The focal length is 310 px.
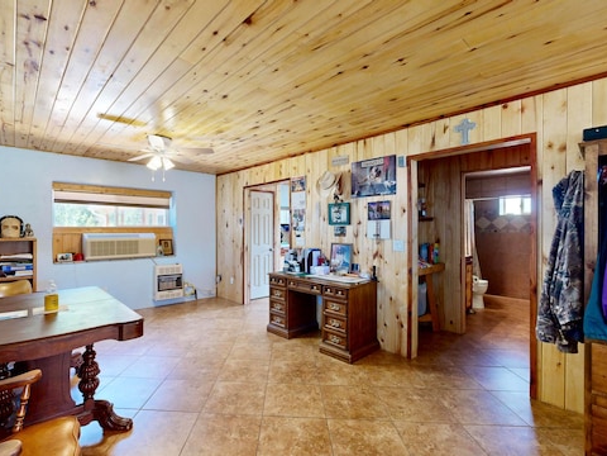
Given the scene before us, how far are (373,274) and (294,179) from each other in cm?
173

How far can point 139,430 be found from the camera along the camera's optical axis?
194 centimetres

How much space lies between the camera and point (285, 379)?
8.97 ft

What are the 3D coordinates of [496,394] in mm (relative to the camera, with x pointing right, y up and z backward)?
(1512, -1332, -2678)

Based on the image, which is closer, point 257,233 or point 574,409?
point 574,409

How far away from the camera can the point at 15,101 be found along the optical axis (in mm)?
2294

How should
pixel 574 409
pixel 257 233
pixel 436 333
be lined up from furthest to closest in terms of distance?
pixel 257 233
pixel 436 333
pixel 574 409

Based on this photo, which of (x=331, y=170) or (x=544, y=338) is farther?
(x=331, y=170)

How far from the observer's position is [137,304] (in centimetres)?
473

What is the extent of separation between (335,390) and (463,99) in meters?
2.57

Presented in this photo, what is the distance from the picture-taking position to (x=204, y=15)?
4.79 feet

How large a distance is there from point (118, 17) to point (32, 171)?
3648 mm

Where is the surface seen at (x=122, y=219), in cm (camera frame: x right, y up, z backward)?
(-297, 13, -471)

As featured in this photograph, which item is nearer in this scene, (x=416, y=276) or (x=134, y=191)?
(x=416, y=276)

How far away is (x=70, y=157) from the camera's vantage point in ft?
13.4

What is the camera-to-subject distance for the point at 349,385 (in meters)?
2.69

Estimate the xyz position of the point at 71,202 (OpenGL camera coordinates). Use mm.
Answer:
(-3421, 380, -4157)

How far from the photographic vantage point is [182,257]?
5300 millimetres

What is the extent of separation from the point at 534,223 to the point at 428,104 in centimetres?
124

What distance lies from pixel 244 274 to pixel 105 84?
3.69 metres

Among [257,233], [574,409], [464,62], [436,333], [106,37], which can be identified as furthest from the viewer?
[257,233]

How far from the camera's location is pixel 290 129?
129 inches

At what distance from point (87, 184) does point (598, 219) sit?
213 inches
